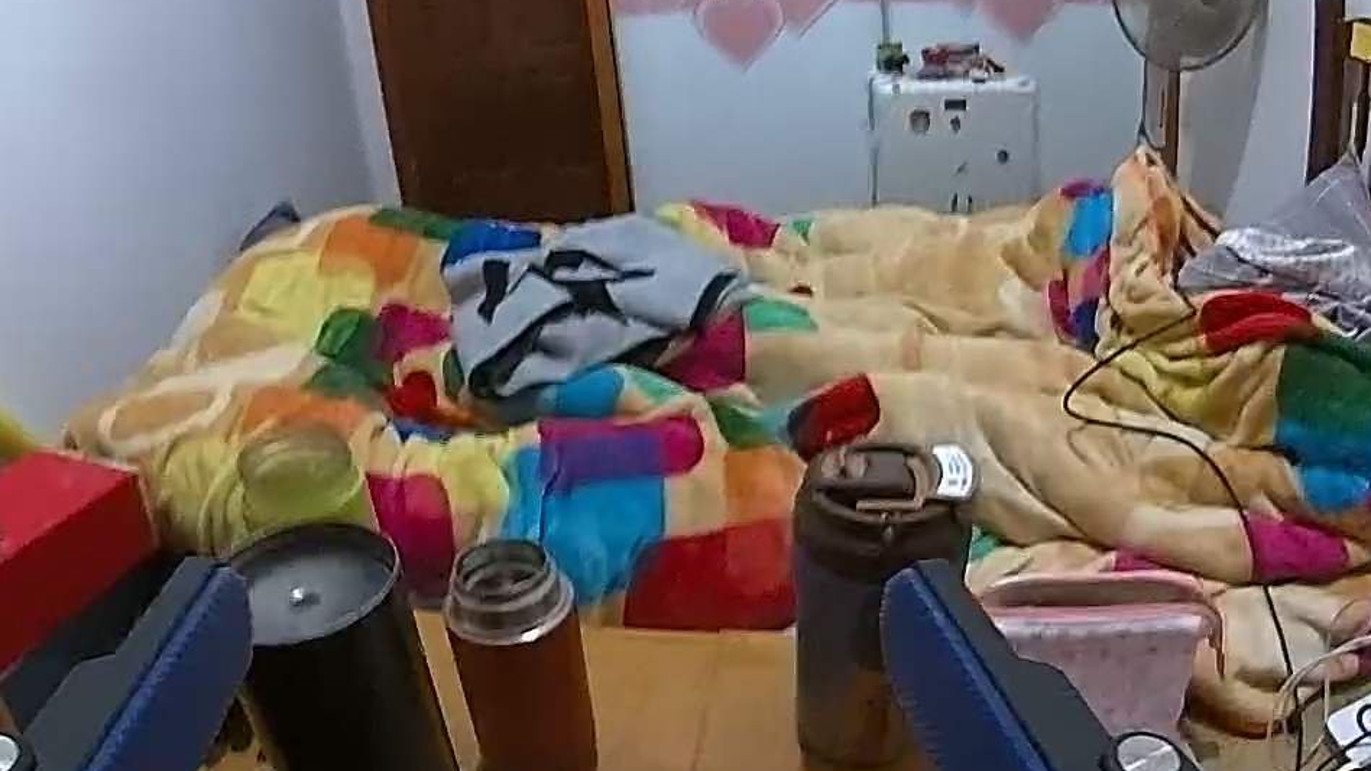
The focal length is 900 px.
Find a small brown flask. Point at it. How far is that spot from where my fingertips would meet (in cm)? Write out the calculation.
Where the fingertips would meet: at (567, 584), depth ≈ 12.9 cm
Small brown flask: at (522, 667), depth ≈ 37.5 cm
Ahead = object depth - fingertip depth = 37.5 - 12.9 = 24.6 cm
Right of the fingertips ≈ -1.7 cm
Down from the fingertips ≈ 10.8 cm
Straight-line distance = sqrt(ahead^2 + right^2 + down^2) = sqrt(24.6^2 + (-1.7)^2 + 10.8^2) = 26.9 cm
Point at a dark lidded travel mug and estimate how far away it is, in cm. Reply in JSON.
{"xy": [862, 609], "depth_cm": 35.3}
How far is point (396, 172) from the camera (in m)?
3.208
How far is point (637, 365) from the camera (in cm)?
95.6
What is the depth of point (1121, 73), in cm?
191.3
